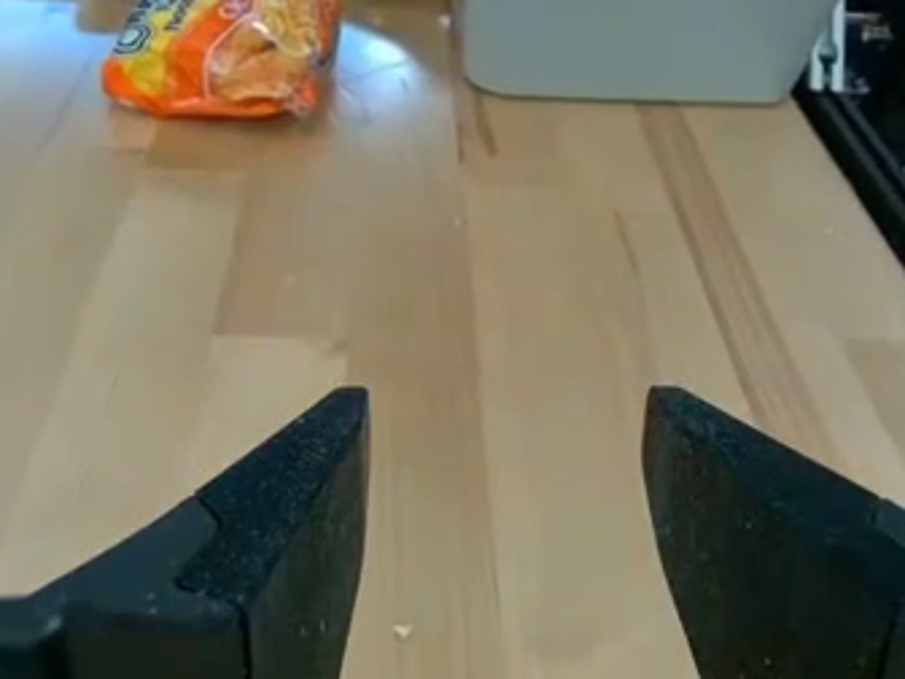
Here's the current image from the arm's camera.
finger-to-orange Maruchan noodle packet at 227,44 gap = 33.2cm
